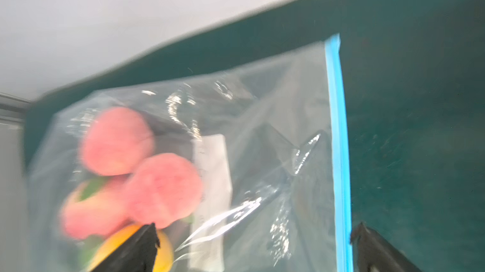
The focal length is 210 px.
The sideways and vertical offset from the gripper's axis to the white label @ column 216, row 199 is 4.9 centimeters left and 10.2 centimeters down.
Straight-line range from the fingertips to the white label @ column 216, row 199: 16.7 centimeters.
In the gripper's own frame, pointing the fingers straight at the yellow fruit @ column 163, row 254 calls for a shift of 10.5 centimeters left and 14.6 centimeters down.
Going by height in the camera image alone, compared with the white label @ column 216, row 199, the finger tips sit lower.
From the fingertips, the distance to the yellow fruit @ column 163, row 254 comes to 20.1 centimeters.
